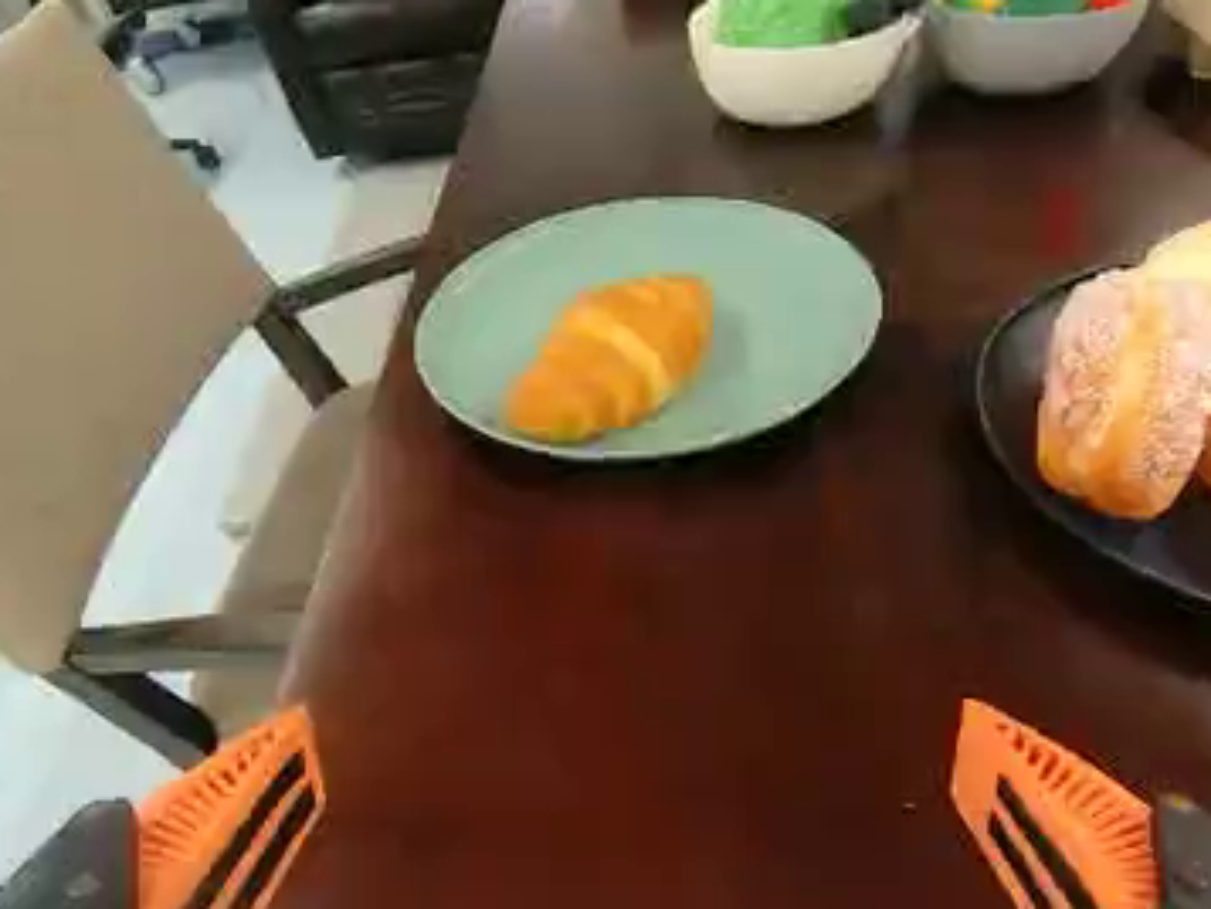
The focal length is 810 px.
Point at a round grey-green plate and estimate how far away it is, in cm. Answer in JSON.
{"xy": [792, 330], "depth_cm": 43.8}
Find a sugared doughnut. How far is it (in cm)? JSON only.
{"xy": [1127, 395], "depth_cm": 31.2}
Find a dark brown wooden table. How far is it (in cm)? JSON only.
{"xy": [642, 741], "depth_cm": 29.6}
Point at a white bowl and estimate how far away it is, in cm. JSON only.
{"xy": [798, 72], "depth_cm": 57.7}
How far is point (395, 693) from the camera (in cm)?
31.9
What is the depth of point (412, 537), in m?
0.376
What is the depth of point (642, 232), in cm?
52.4
